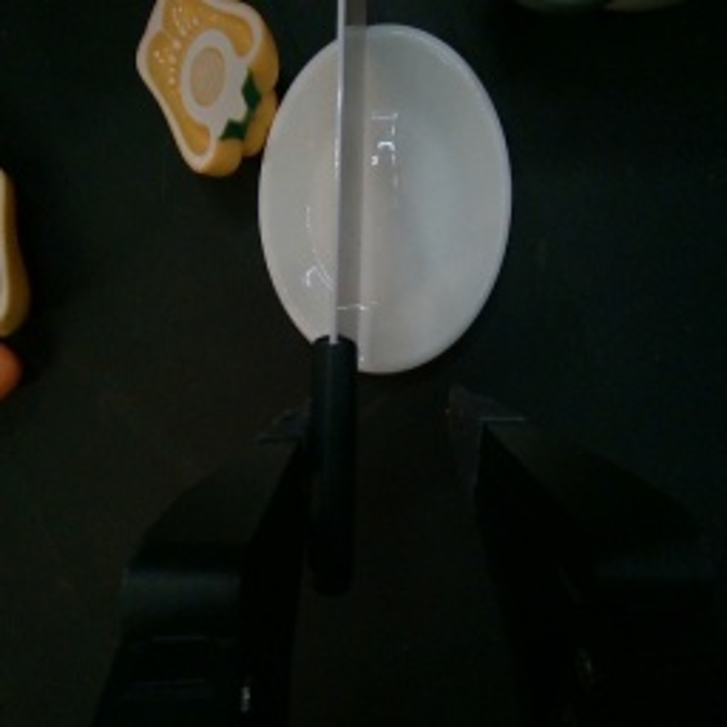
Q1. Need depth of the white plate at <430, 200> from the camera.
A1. 18 centimetres.

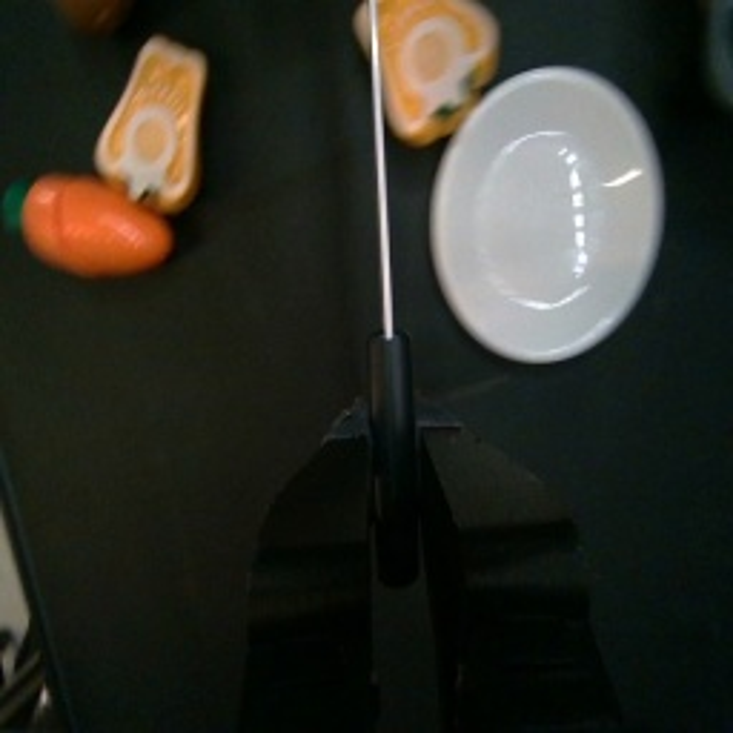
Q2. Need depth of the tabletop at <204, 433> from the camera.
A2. 26 centimetres.

